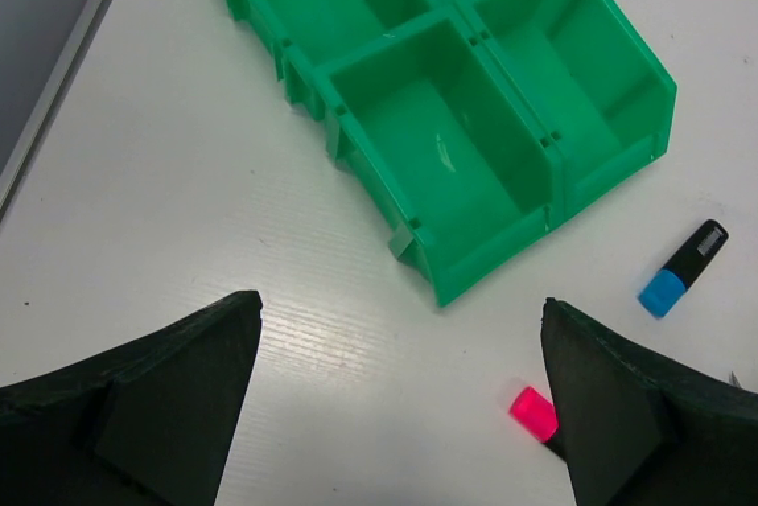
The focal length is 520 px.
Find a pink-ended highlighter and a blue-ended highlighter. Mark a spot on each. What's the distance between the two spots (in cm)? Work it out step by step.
Pink-ended highlighter: pixel (534, 412), depth ≈ 37.6 cm
Blue-ended highlighter: pixel (672, 283), depth ≈ 42.0 cm
Offset in the image plane ≈ 15.3 cm
Depth offset = 42.0 - 37.6 = 4.4 cm
Straight-line distance = sqrt(offset in the image plane^2 + depth offset^2) = sqrt(15.3^2 + 4.4^2) = 15.9 cm
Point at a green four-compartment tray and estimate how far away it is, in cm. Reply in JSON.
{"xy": [478, 79], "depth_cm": 37.5}
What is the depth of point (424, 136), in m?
0.427
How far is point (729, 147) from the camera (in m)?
0.484
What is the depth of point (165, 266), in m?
0.374
